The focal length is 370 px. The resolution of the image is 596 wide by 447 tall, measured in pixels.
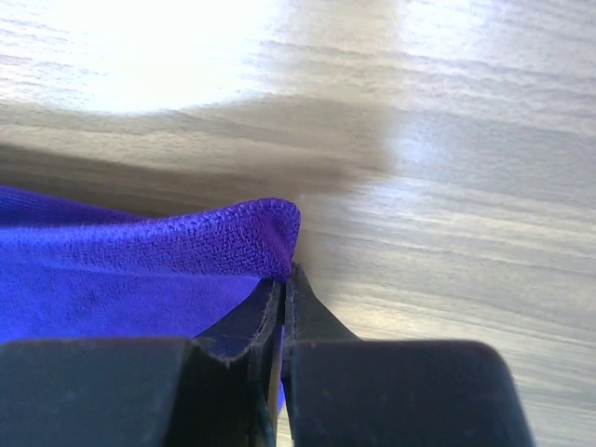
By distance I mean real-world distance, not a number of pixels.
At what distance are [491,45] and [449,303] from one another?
0.428ft

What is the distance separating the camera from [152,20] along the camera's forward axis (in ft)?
0.491

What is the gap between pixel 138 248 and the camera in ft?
0.577

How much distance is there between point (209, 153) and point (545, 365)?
0.229 metres

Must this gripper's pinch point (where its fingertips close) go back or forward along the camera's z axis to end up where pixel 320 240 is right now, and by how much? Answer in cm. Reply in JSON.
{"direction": "forward", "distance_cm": 4.6}

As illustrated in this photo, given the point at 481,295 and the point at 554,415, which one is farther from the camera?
the point at 554,415

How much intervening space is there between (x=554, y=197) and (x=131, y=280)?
9.07 inches

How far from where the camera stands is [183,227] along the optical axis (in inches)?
6.28

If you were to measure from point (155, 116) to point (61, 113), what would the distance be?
1.95 inches

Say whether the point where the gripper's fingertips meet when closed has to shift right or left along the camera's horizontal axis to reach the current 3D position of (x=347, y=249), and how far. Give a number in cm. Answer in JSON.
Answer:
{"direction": "right", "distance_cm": 3.1}

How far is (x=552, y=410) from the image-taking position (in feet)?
0.784

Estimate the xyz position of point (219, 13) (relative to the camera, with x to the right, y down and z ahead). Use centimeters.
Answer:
(-3.2, -8.4, 14.4)

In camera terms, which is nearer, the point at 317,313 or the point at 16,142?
the point at 317,313

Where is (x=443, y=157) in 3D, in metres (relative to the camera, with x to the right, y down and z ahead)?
(0.063, -0.030, 0.161)

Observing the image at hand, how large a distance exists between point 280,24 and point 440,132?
79 mm

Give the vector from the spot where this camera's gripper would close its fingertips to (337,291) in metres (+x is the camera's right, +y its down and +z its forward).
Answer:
(0.027, 0.019, 0.063)

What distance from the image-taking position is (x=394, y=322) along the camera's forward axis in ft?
0.717

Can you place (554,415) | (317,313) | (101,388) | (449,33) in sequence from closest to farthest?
(101,388) → (317,313) → (449,33) → (554,415)

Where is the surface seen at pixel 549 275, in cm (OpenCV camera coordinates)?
(12.7, 2.5, 18.4)

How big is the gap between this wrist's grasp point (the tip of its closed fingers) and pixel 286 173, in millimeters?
53

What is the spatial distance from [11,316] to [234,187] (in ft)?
0.683

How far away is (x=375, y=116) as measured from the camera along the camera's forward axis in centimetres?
15.6

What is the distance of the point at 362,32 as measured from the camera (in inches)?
5.51

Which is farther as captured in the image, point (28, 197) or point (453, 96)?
point (28, 197)

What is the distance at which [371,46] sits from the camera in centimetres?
14.2

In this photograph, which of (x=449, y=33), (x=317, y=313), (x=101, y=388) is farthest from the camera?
(x=449, y=33)

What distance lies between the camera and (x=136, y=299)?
0.232 metres
